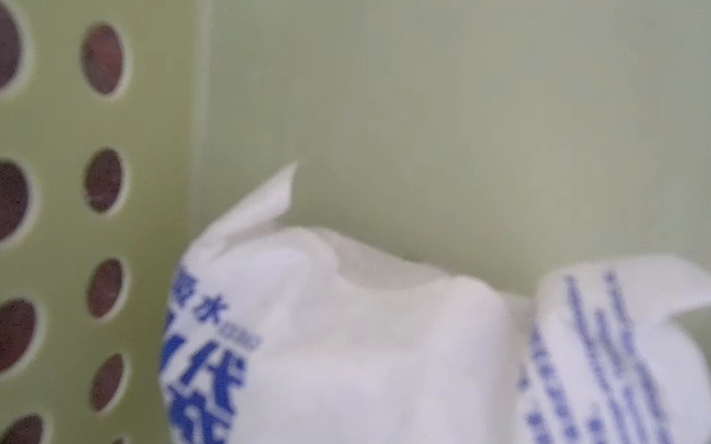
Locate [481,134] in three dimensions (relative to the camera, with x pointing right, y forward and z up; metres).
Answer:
(0.021, 0.076, 0.013)

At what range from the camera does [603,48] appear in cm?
7.0

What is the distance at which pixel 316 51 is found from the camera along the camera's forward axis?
79 mm

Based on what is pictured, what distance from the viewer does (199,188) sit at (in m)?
0.09

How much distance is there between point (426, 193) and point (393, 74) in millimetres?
19

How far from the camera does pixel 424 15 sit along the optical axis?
0.07 meters

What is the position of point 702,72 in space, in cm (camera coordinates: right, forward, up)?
(5.2, 6.7, 2.1)

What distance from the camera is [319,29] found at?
0.257ft

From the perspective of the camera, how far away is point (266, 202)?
0.07m

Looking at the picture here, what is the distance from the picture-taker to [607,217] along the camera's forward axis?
0.07 m

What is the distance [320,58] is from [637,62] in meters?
0.05

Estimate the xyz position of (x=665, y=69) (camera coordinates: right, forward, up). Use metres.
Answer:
(0.047, 0.069, 0.021)

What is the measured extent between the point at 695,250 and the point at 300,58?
71mm

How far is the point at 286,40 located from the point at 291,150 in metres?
0.02

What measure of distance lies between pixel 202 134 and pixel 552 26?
0.06 m

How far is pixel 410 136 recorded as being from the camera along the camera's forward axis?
0.259 ft

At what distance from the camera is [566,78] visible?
0.07m
